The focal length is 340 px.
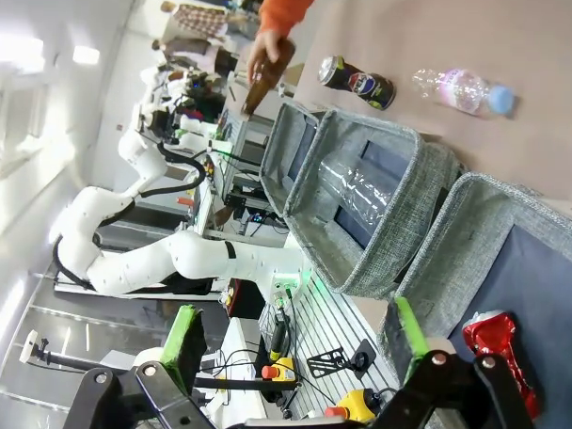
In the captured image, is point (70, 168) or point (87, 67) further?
point (70, 168)

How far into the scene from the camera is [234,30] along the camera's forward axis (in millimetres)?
4228

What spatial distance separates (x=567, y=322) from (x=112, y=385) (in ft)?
1.131

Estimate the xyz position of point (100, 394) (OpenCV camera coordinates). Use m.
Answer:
(-0.054, 0.053, 0.080)

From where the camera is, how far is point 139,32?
428.3cm

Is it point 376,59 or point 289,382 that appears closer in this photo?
point 376,59

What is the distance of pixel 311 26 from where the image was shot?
315.5 cm

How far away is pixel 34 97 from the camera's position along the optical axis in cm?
251.9

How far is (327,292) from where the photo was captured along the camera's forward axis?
0.888 meters

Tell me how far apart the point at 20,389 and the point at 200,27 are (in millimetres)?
4861

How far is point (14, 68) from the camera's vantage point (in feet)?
6.594

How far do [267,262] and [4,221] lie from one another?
9.833 feet

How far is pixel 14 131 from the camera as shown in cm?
232.8

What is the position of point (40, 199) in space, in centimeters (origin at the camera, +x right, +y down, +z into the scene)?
(-284.0, -17.7, 324.9)

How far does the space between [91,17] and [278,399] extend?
4.303 m

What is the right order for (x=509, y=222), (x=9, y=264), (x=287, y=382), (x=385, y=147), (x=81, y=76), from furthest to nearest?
(x=81, y=76) > (x=9, y=264) > (x=287, y=382) > (x=385, y=147) > (x=509, y=222)

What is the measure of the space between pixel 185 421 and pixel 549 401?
33.0cm

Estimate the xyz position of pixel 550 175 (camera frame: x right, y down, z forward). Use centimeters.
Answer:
(27.6, -4.1, 27.9)

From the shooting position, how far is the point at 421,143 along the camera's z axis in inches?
13.94

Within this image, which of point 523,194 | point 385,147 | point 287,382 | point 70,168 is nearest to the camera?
point 523,194

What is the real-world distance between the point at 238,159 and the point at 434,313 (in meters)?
1.993

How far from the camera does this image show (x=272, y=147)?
923 millimetres

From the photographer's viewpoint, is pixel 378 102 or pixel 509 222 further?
pixel 378 102
